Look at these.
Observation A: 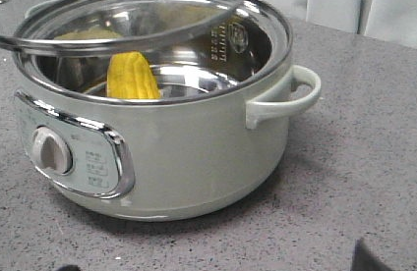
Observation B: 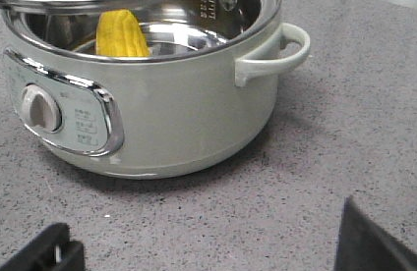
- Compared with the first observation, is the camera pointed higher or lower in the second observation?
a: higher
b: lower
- b
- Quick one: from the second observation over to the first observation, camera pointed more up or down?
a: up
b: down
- a
